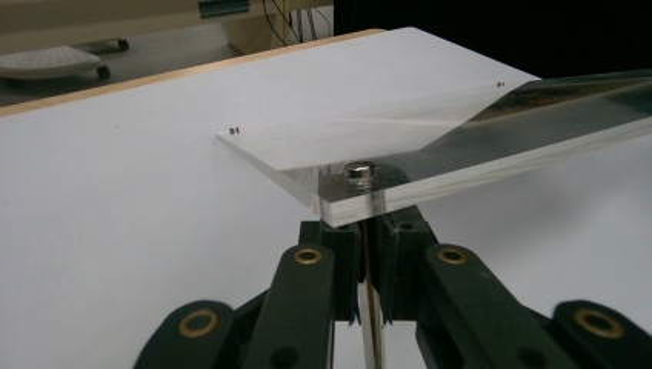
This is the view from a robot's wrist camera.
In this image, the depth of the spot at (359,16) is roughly 1336 millimeters.
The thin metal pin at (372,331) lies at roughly 92 millimeters from the camera.
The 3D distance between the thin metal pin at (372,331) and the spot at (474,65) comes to 441 millimeters.
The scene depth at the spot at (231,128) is 296 millimeters.
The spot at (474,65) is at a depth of 441 millimeters.
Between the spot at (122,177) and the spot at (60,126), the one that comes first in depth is the spot at (122,177).
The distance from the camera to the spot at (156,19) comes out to 1222 millimeters.
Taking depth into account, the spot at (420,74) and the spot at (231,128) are 243 millimeters apart.
